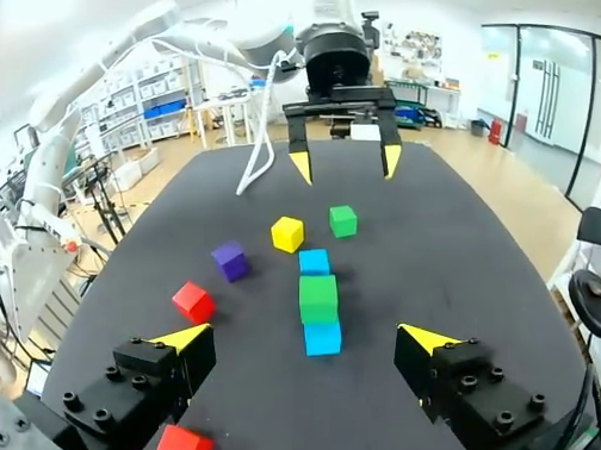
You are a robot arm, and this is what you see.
[request] If someone named the wrong side of the red cube located at 191,301 for the green cube located at 318,291 from the camera's view, which side would the error say: right or left?
[reply] left
[request] Suppose someone at the camera is told the centred yellow cube located at 289,230 is leftward of the red cube located at 191,301. Were they told the truth?
[reply] no
